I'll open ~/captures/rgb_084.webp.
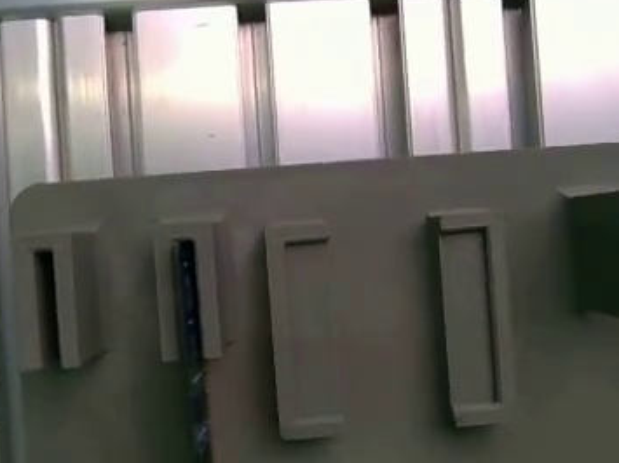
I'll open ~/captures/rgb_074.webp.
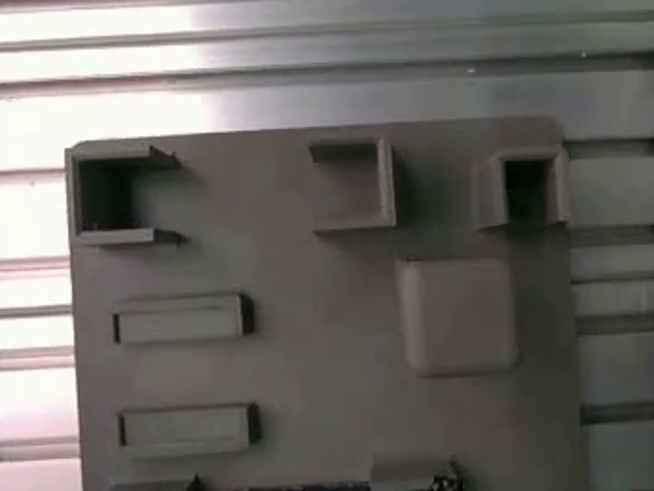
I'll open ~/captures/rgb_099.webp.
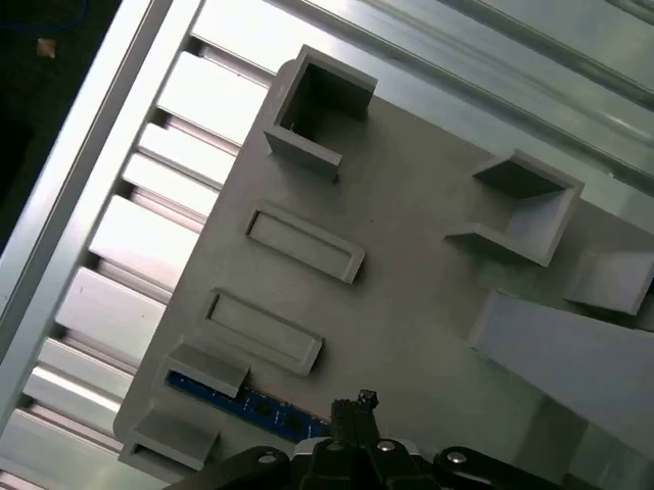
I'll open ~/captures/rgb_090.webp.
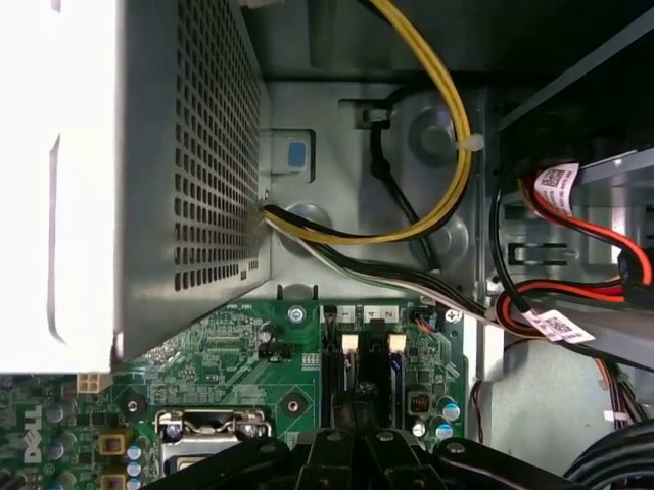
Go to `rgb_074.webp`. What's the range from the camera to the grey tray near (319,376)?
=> Approximately 12.9in.
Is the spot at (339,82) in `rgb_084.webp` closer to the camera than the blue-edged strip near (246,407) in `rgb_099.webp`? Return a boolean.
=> False
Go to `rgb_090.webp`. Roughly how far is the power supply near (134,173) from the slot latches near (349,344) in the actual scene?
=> Approximately 5.9in.
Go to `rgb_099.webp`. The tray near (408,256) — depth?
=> Approximately 7.8in.
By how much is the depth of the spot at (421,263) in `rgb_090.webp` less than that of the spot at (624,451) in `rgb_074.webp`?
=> 5.0in.
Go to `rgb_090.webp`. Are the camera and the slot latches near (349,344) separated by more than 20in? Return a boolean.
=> False
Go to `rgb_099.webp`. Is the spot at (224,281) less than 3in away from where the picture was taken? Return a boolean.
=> False
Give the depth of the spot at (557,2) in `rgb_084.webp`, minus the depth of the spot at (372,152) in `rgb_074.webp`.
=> -4.0in.
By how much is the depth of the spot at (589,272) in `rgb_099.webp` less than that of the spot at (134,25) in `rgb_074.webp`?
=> 5.7in.
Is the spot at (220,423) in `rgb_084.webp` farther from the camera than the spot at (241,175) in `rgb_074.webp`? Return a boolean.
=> False
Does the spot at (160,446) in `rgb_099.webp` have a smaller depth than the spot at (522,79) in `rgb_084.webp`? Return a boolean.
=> True
